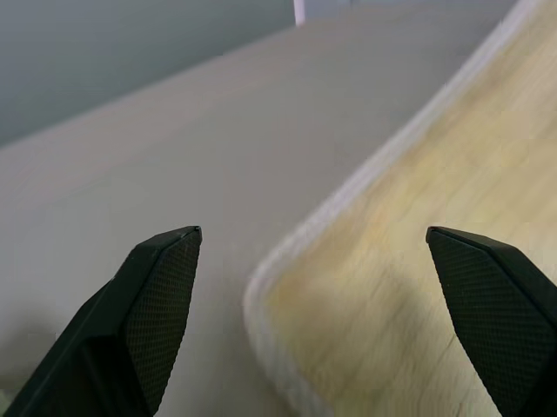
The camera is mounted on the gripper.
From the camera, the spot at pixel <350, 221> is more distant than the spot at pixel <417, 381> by 7 cm.
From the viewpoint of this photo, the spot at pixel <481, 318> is 8 cm away.
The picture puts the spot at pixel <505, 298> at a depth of 7 cm.
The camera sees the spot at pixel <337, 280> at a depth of 16 cm.
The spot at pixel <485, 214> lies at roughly 18 cm from the camera.
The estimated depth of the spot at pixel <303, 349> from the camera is 14 cm.
